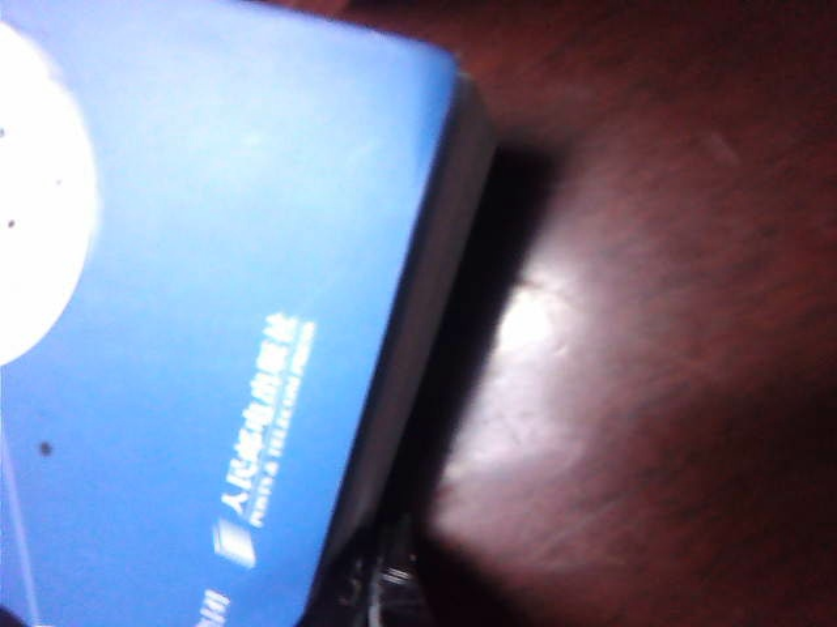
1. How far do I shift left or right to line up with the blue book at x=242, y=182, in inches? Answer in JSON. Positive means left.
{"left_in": 0.5}
